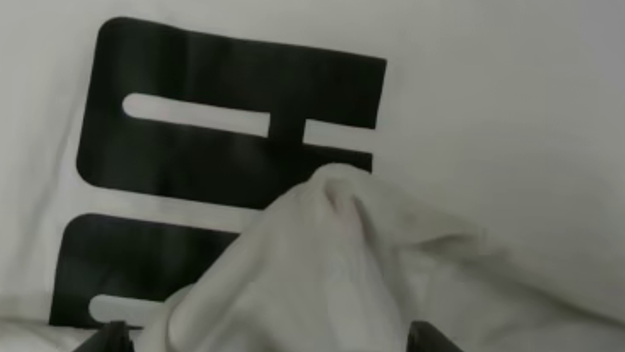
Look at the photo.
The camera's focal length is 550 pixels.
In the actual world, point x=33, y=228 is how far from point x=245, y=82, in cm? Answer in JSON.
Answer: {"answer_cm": 7.4}
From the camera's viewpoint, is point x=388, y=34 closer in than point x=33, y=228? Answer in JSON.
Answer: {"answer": false}
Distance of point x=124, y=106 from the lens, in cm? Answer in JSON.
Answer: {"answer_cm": 15.8}
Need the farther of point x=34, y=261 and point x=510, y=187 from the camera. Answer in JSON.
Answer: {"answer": "point x=510, y=187"}
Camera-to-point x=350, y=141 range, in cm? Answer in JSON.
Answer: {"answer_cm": 16.9}
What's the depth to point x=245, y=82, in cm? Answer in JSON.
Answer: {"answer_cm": 16.5}
